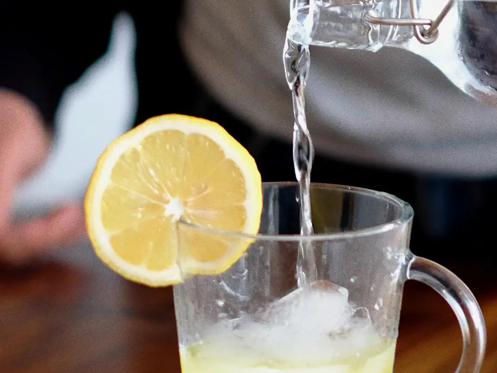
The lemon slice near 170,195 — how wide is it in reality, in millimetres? approximately 64 mm
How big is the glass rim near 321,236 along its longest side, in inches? approximately 3.1 in
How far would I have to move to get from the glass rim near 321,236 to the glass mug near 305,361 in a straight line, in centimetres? approximately 4.2 cm
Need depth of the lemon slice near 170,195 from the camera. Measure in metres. approximately 0.474 m
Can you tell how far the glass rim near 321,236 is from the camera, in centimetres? approximately 43.7 cm
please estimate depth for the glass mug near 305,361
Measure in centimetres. approximately 44.5 cm
